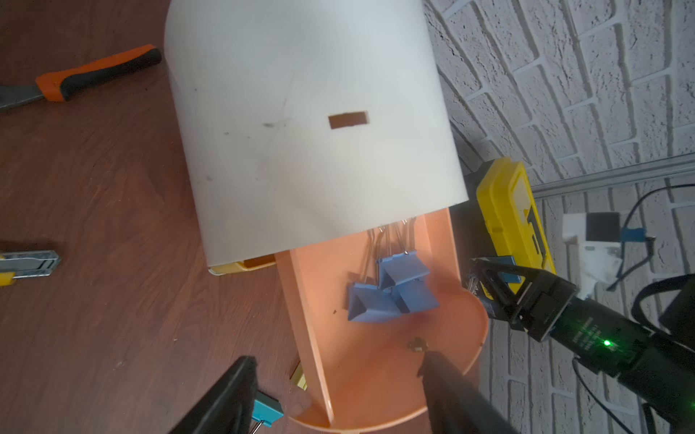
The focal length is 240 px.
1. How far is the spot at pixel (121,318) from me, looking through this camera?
9.7 inches.
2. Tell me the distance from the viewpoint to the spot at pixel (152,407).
9.9 inches.
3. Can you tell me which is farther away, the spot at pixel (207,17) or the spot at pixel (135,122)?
The spot at pixel (135,122).
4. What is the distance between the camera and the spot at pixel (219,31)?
5.6 inches.
